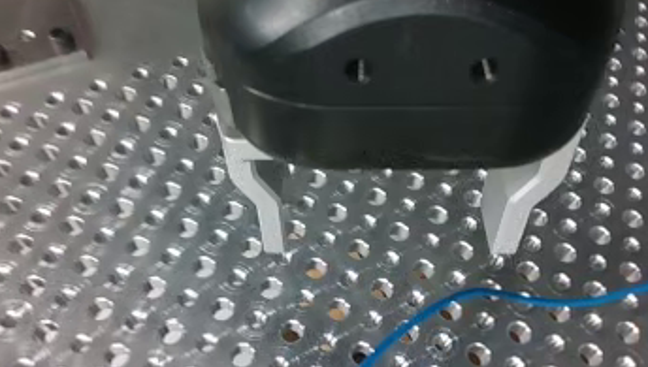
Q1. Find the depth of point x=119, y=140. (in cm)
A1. 26.2 centimetres

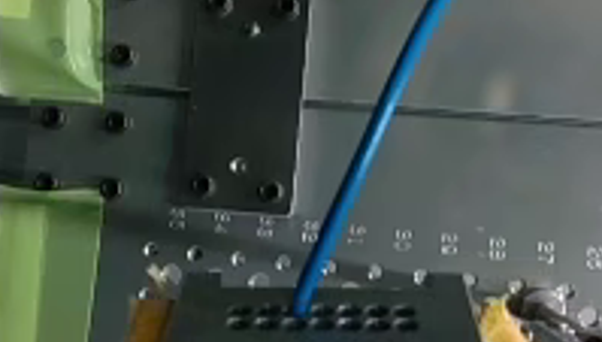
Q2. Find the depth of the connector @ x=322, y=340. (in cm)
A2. 11.7 centimetres

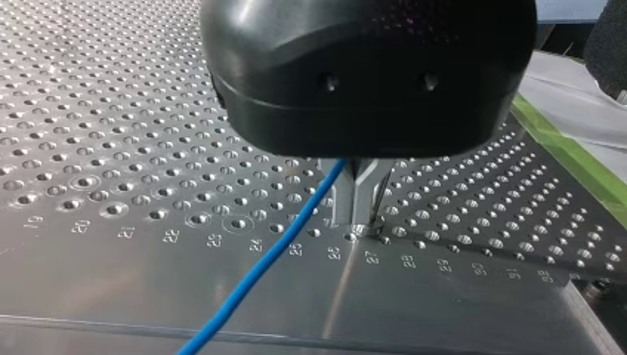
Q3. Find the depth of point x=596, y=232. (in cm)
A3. 30.0 centimetres

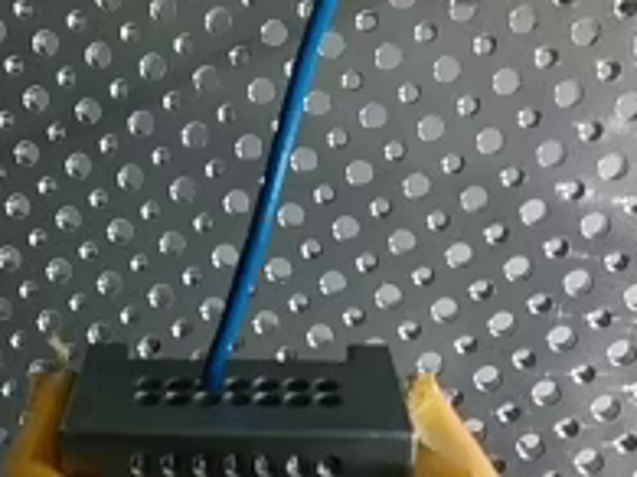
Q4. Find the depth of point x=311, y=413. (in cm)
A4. 11.8 centimetres

